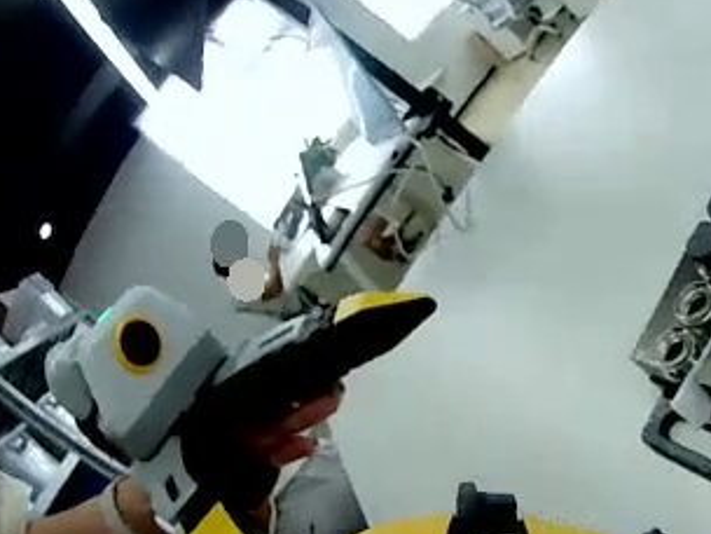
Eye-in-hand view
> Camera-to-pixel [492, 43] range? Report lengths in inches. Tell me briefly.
Maybe 168.1 in.
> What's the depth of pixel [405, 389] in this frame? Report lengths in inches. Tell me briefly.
It's 19.3 in away.
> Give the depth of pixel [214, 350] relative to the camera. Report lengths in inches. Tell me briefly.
Its depth is about 10.5 in.
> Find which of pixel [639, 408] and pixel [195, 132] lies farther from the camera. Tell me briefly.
Pixel [195, 132] sits farther back.
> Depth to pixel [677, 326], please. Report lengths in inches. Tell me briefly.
It's roughly 6.8 in from the lens.
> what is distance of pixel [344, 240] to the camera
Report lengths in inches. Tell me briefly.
Approximately 30.0 in.
